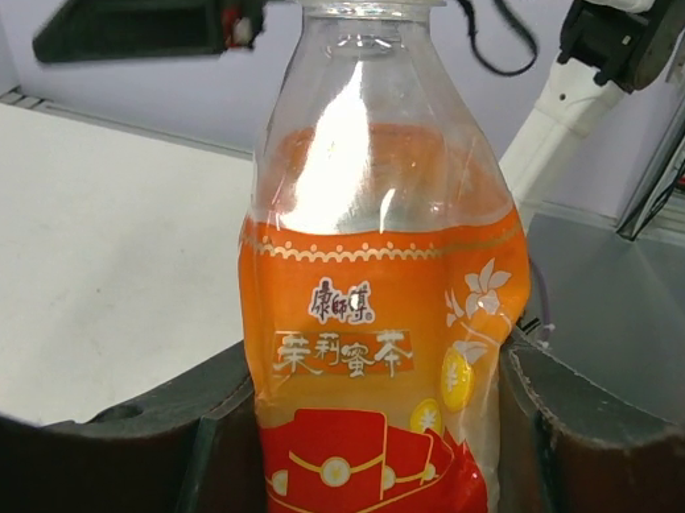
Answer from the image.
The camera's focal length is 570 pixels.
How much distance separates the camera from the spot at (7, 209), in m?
0.775 metres

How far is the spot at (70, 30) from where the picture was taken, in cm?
26.8 centimetres

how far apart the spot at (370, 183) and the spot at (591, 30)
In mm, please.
514 millimetres

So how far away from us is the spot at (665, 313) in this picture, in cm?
74.7 centimetres

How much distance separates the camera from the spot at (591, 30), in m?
0.503 metres

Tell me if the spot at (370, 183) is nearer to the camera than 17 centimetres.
yes

